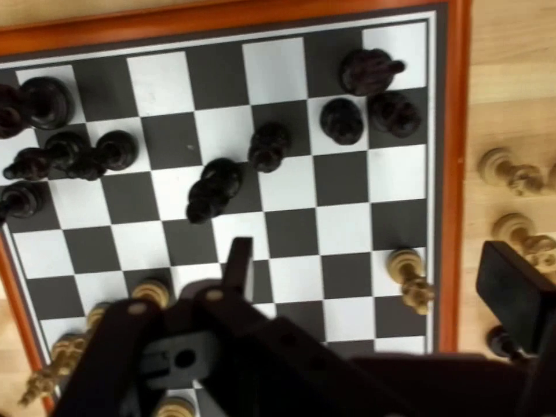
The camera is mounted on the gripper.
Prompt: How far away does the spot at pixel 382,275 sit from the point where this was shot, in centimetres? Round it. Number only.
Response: 33

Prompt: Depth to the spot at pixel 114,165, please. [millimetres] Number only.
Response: 303

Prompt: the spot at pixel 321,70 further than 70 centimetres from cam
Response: No

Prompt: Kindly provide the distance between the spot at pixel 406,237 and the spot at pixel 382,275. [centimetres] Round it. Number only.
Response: 4

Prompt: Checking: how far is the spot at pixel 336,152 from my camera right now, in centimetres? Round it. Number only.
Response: 30

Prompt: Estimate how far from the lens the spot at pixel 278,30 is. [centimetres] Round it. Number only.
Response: 28

